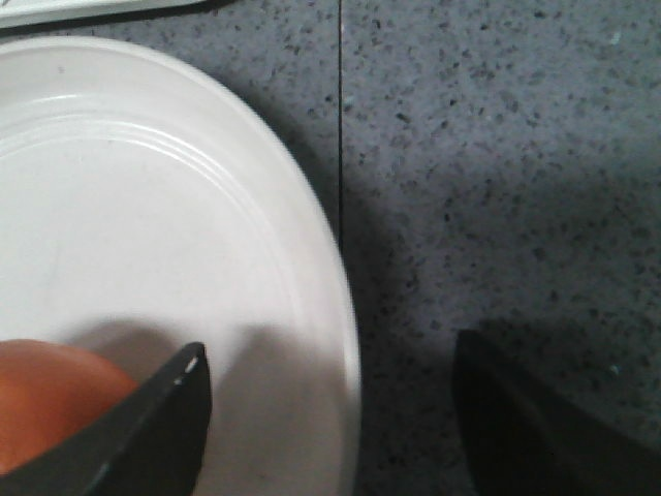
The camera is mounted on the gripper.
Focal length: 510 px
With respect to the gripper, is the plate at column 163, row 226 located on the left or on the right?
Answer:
left
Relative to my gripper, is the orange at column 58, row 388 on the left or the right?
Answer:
left
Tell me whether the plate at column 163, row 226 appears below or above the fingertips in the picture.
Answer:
above
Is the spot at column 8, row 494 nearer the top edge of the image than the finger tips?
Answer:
no
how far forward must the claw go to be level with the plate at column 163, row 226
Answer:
about 47 mm
